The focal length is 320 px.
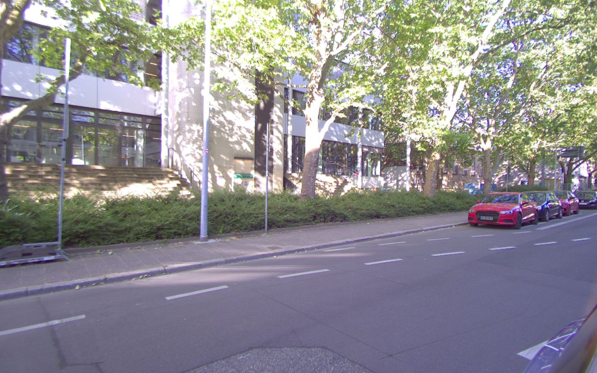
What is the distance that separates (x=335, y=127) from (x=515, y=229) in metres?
20.0

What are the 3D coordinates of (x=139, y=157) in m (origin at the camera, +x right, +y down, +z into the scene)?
(-10.02, -1.76, 20.18)

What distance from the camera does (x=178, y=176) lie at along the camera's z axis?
1609 cm

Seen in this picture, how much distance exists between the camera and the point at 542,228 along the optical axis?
1200 cm

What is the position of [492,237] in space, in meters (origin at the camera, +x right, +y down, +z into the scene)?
(6.01, 1.52, 10.00)

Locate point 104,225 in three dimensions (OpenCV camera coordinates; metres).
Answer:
(-4.35, 0.84, 7.16)

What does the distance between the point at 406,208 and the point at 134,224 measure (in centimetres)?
1147

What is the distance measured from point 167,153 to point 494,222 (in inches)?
602

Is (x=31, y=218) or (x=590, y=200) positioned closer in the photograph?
(x=31, y=218)

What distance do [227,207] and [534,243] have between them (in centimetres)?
866

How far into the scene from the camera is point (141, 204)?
27.8 feet

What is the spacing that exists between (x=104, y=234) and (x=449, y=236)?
31.4 ft

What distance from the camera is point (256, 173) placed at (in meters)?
19.0

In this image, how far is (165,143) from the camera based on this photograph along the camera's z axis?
1648cm

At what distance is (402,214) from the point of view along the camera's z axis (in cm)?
1463

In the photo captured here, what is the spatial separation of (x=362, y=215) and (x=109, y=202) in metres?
8.76

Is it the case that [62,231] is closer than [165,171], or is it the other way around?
[62,231]

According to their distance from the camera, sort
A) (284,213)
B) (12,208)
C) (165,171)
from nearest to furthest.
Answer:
(12,208)
(284,213)
(165,171)

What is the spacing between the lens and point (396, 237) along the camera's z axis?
10.2m

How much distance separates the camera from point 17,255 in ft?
18.5

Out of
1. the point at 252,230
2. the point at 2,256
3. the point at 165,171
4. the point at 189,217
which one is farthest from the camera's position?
the point at 165,171

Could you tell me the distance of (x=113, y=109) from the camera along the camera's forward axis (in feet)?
60.2
